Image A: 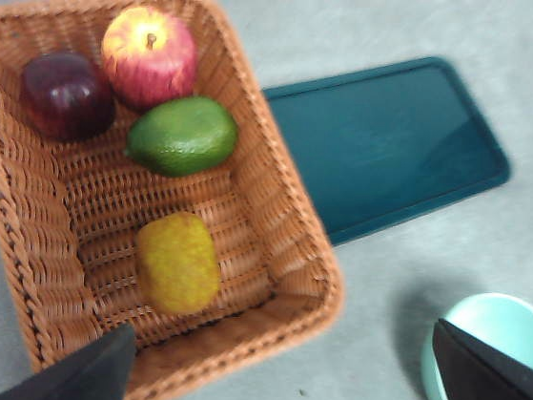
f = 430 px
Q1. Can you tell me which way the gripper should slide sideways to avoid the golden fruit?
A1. Right.

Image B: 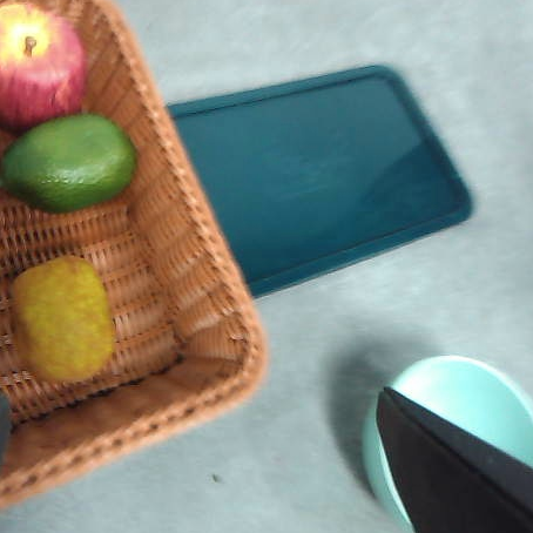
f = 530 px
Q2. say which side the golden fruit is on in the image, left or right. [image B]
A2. Left.

